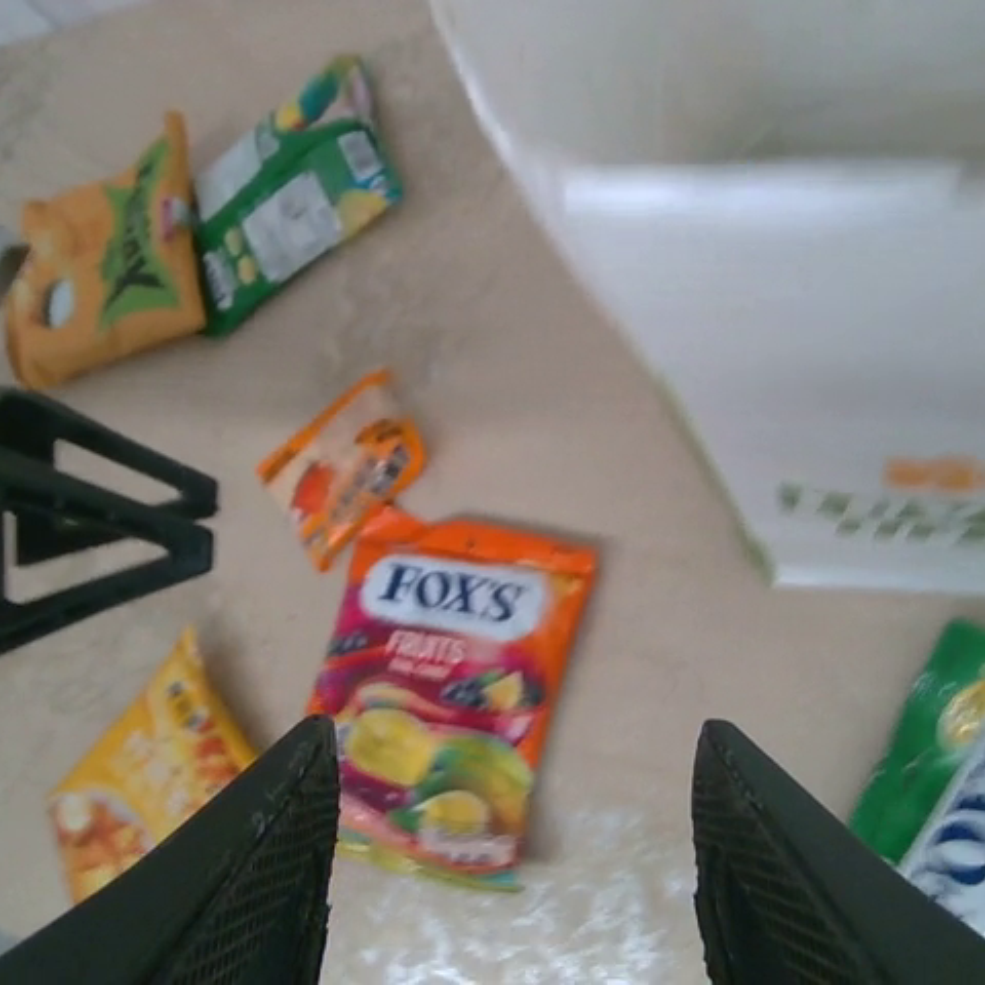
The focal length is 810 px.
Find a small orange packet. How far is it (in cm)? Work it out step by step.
Location: (360, 452)
Edges: (290, 518), (409, 421)
Apparent size = √((409 - 290)² + (518 - 421)²) = 154 px
Physical size ≈ 8.8 cm
Distance = focal length · physical size / apparent size = 810 · 8.8 / 154 = 46.3 cm
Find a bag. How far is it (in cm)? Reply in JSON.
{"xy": [875, 234], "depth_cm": 11.1}
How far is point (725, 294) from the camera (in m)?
0.136
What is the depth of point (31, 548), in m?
0.305
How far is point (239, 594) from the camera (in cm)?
46.4
